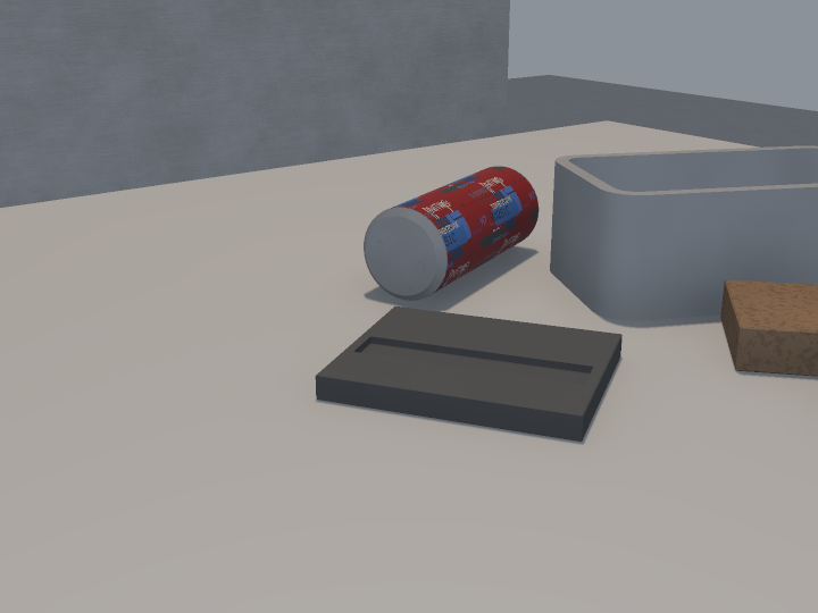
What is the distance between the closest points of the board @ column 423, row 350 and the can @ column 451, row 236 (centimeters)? 3 cm
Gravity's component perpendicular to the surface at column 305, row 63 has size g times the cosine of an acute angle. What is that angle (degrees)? 90 deg
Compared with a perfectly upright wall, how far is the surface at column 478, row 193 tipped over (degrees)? 60 deg
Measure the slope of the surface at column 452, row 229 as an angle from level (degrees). 59 deg
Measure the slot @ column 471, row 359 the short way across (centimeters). 2 cm
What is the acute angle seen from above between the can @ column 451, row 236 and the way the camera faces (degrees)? 30 deg
